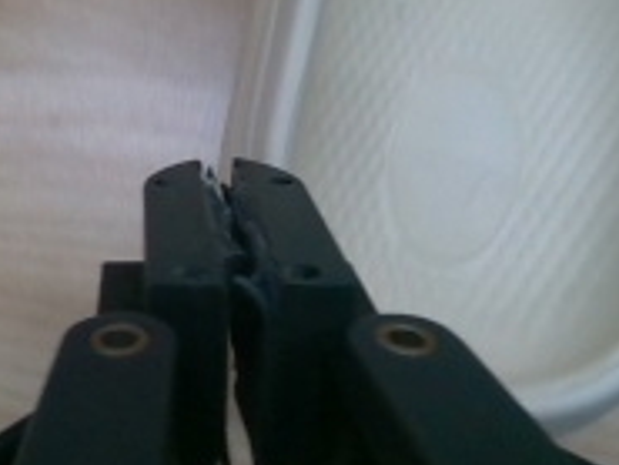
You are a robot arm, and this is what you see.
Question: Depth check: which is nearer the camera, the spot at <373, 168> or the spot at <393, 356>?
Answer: spot at <393, 356>

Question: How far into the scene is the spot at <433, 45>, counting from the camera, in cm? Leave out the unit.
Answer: 18.7

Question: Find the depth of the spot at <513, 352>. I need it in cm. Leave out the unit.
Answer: 17.7

